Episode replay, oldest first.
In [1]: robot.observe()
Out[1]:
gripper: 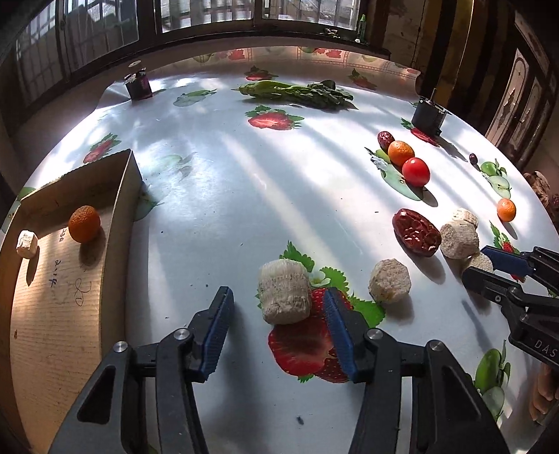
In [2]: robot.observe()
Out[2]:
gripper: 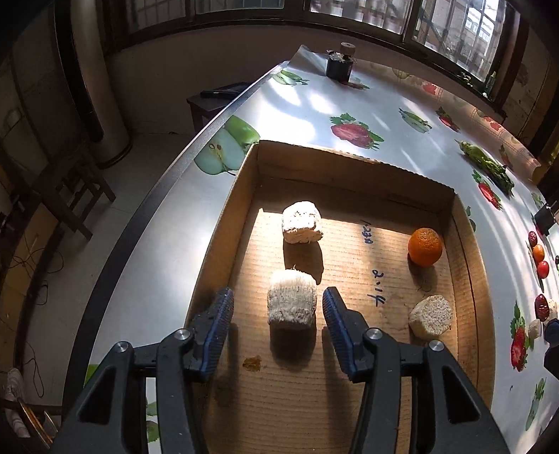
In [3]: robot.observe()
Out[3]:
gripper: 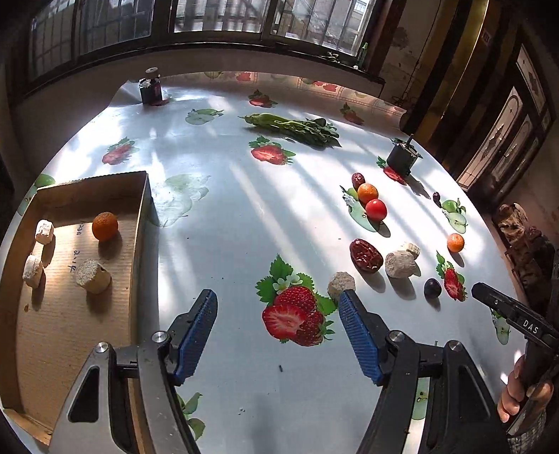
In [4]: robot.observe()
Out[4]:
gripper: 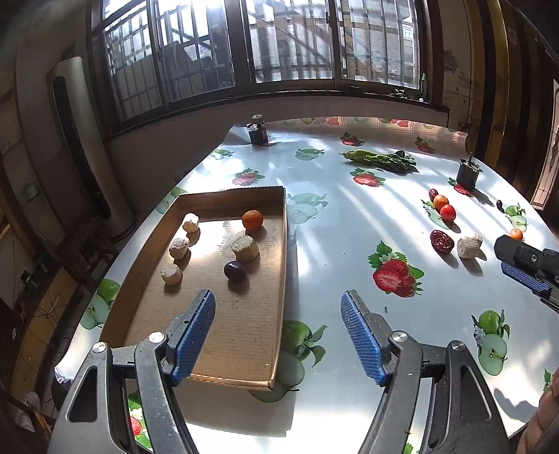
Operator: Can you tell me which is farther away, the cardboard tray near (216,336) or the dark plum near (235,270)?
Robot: the dark plum
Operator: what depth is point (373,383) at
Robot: 15.0 cm
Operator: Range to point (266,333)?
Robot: 20.3 cm
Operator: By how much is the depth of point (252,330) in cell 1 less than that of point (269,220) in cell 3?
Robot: 13.9 cm
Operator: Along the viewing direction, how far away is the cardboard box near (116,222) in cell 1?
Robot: 11.5 cm
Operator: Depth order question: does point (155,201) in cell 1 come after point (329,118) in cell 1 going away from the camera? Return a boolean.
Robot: false
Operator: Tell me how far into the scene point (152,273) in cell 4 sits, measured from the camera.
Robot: 27.9 cm
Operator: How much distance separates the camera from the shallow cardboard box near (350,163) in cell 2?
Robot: 16.8 cm
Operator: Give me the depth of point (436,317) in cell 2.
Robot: 10.8 cm
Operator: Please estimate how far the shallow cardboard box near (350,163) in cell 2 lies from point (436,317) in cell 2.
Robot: 13.6 cm
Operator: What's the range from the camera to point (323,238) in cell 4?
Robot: 30.7 cm
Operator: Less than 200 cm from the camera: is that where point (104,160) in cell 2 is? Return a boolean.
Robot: true
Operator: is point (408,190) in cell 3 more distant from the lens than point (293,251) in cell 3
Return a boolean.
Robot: true
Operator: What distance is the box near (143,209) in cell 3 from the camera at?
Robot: 18.8 cm
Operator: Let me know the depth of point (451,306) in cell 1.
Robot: 12.0 cm
